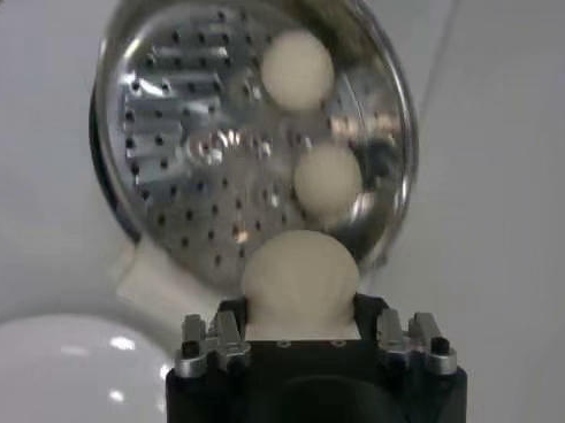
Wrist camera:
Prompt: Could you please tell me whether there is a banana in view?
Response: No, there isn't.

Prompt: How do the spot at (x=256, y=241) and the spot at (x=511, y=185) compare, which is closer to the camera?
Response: the spot at (x=256, y=241)

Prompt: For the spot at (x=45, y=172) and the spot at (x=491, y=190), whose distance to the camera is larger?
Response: My answer is the spot at (x=491, y=190).

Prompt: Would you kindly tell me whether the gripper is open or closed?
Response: Closed around an object

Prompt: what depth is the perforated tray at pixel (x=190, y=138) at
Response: The camera is 13.8 inches from the perforated tray at pixel (x=190, y=138).

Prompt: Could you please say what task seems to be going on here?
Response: The gripper seems to be moving round white bun-like items into or out of a perforated metal pan.

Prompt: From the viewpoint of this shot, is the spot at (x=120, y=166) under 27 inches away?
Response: Yes.

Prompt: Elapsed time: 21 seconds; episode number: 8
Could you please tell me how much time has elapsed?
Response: 21 seconds

